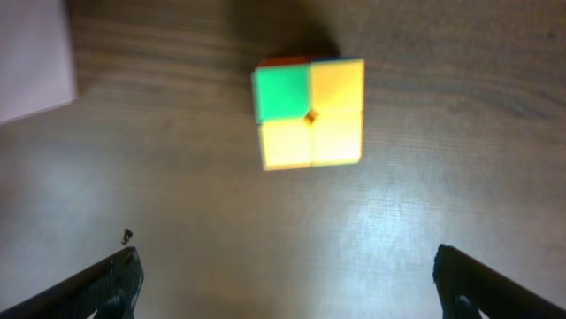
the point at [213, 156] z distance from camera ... 20.2 cm
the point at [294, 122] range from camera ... 14.3 cm
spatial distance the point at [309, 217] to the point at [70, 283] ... 17.0 cm
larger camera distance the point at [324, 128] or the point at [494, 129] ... the point at [494, 129]
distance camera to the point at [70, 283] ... 6.8 cm
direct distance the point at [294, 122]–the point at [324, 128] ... 1.5 cm
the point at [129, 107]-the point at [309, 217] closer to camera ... the point at [129, 107]
